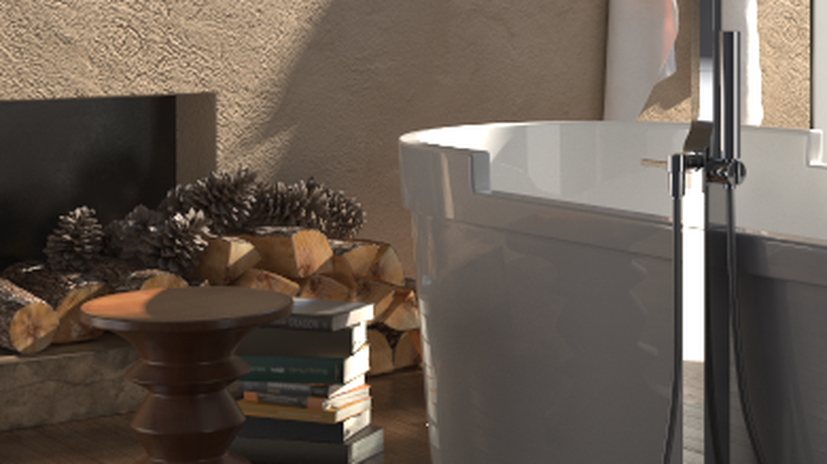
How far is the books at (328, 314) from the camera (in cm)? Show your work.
Edge pixels: (268, 325), (374, 312)
Real size ≈ 23.3 cm
Size in the image = √((374 - 268)² + (325 - 312)²) = 107 px
Focal length ≈ 1880 px
Depth = focal length × real size / size in the image = 1880 × 23.3 / 107 = 409.4 cm
